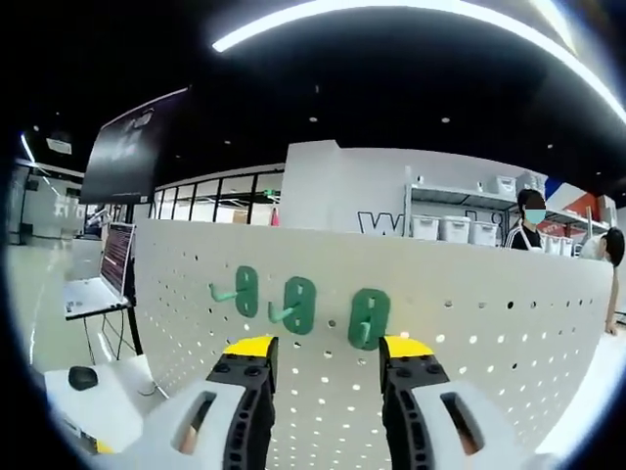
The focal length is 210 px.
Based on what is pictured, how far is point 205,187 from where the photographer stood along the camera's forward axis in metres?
4.089

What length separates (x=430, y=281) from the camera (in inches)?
4.68

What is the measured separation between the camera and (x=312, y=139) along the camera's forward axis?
284.0 cm

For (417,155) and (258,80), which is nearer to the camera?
(258,80)

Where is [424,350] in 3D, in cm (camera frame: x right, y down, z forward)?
(4.8, 5.3, 8.2)

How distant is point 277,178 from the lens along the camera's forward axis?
3528 millimetres

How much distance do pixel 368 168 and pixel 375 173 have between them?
0.119 meters

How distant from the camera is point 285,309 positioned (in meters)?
0.151

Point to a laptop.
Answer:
(103, 274)

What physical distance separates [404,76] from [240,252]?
91.06 inches

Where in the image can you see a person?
(528,224)

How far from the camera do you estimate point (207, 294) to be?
0.599 ft

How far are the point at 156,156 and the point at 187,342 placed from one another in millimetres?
460

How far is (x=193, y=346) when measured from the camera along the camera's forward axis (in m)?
0.193

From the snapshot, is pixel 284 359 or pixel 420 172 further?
pixel 420 172

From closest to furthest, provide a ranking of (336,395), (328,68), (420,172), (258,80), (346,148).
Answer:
(336,395)
(328,68)
(258,80)
(420,172)
(346,148)

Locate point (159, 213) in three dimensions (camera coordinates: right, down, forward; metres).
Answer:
(-4.728, -0.762, 4.507)

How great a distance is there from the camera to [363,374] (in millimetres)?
128

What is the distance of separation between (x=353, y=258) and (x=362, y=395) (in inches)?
4.30
